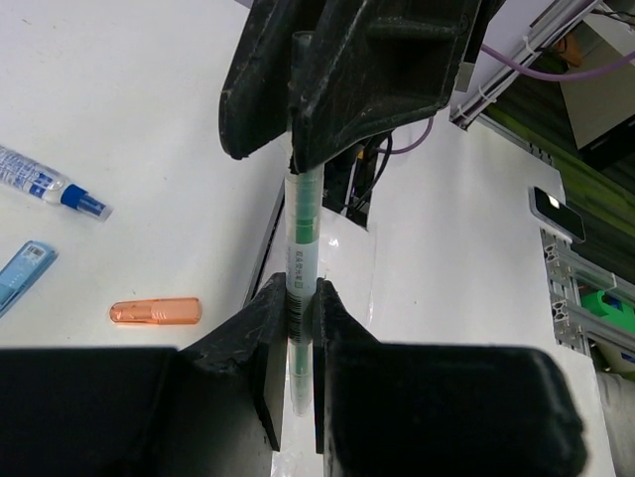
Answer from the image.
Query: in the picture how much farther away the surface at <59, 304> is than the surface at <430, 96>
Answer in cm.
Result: 23.7 cm
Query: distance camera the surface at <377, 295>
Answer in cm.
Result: 53.4 cm
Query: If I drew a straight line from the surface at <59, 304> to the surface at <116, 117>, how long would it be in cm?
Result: 24.0 cm
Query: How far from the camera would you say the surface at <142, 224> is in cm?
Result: 43.2 cm
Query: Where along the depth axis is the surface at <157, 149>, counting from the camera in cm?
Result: 48.2 cm
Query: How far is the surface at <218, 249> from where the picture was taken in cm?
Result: 45.9 cm
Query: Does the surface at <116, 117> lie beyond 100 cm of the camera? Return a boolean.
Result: False
